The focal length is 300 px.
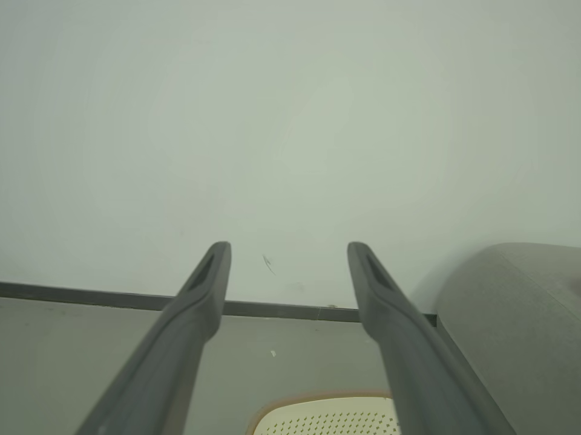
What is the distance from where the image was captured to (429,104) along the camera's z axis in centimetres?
52.5

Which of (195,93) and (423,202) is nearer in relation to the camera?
(195,93)

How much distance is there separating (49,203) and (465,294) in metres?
0.889

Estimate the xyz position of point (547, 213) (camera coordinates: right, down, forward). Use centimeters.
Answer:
(59.7, -0.9, 66.0)

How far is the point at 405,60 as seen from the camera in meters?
0.486

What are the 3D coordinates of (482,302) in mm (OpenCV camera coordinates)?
(389, 173, 591)

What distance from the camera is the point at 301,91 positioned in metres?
0.502

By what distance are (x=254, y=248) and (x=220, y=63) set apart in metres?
0.377

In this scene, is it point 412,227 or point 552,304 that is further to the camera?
point 412,227

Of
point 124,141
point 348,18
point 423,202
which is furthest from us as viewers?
point 423,202

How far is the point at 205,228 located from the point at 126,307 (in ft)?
0.913

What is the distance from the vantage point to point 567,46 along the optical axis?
48.5 centimetres

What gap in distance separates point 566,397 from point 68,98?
91.4cm

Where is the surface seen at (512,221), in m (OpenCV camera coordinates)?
(0.514, 0.009, 0.665)

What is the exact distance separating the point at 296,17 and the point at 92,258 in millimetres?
639

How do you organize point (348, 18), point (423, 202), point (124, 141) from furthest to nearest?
1. point (423, 202)
2. point (124, 141)
3. point (348, 18)

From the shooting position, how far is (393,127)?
1.781ft

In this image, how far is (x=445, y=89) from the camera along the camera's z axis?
51.4 centimetres

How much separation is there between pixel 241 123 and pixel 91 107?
0.256 meters

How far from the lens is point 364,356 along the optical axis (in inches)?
27.39

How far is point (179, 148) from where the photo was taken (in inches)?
21.30

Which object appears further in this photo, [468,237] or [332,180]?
[468,237]

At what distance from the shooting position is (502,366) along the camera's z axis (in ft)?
1.707
